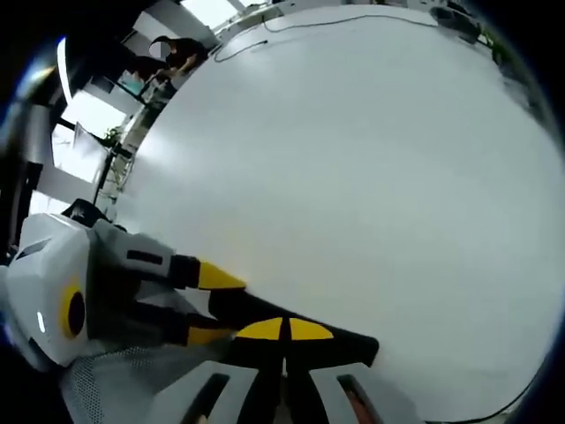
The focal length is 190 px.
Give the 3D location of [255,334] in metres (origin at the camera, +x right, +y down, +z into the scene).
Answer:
(-0.013, 0.050, 0.078)

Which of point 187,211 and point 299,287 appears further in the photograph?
point 187,211

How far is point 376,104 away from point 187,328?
27.0 centimetres

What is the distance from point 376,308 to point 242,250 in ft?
0.41

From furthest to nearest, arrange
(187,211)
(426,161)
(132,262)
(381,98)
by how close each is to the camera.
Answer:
(187,211)
(381,98)
(426,161)
(132,262)

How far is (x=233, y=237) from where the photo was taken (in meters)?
0.18

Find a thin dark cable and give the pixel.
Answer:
[265,41]

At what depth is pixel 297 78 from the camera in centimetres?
21.2

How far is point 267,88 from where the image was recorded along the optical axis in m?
0.23

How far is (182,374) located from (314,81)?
1.351ft

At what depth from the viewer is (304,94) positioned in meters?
0.20

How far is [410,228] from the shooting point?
113 millimetres

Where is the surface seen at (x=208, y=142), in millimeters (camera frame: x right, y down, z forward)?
(-117, -135, 255)

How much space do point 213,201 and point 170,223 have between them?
0.10 m

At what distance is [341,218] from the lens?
13.9 centimetres

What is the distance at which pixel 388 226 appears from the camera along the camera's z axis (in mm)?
121

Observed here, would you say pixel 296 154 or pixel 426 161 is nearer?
pixel 426 161

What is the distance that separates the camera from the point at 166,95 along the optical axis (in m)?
1.32
